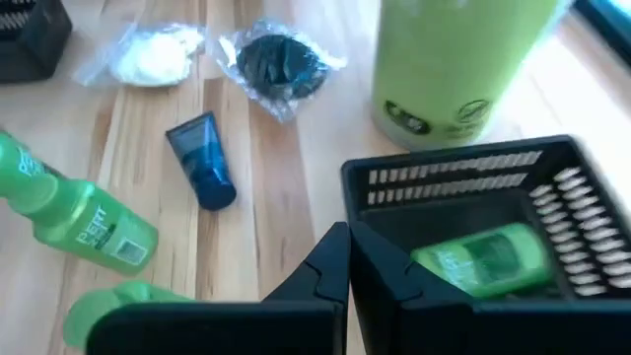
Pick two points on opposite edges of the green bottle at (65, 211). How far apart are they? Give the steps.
True span ≈ 3.7 cm
Opposite edges: (47, 245), (83, 180)
Span in pixels = sqrt((83 - 47)^2 + (245 - 180)^2) = 74 px
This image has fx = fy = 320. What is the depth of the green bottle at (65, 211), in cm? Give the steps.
Depth = focal length * true span / span in pixels = 320 * 3.7 / 74 = 16.0 cm
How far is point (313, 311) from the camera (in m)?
0.034
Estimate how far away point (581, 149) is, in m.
0.200
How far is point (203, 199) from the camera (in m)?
0.234
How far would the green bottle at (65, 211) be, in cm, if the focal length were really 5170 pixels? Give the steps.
Depth = focal length * true span / span in pixels = 5170 * 3.7 / 74 = 258.5 cm
